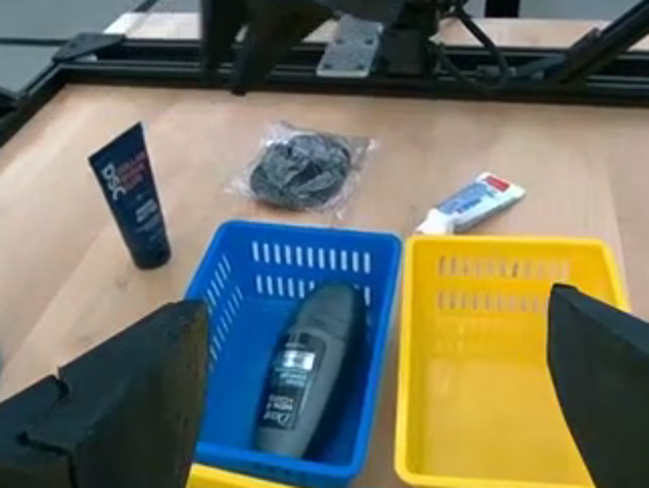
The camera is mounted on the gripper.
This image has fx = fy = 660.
How much must you move, and which ways, to put your fingers on the grey deodorant at 303,363? Reply in plain English. Answer: From the current fingertip position, the grey deodorant at 303,363 is reached by moving 0.016 m left, 0.142 m down and 0.195 m forward.
